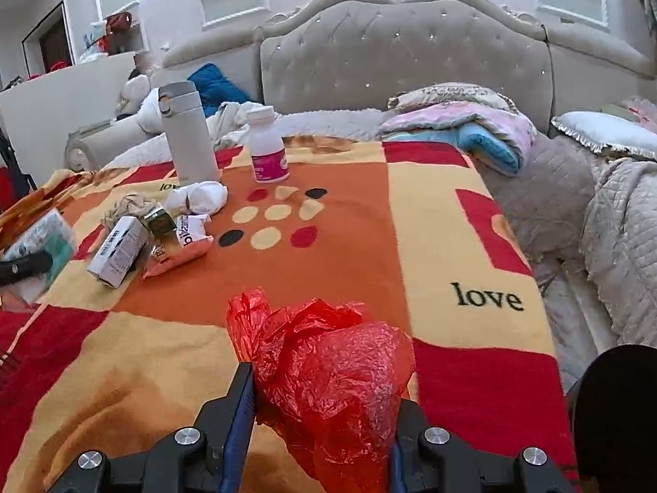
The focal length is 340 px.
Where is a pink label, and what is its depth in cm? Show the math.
Position in the image: (270, 168)
Opposite edges: (254, 169), (287, 163)
Apparent span = sqrt((287 - 254)^2 + (169 - 163)^2) = 34 px
Physical span: about 4.7 cm
Depth = focal length * physical span / apparent span = 340 * 4.7 / 34 = 47.0 cm
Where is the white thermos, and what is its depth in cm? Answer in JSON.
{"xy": [189, 132], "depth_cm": 42.2}
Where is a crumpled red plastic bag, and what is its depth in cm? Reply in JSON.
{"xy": [329, 381], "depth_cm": 9.0}
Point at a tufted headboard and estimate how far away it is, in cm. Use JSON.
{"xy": [405, 51], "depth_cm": 116.4}
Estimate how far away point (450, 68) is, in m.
1.140
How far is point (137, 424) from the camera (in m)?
0.177
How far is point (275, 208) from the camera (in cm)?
37.5
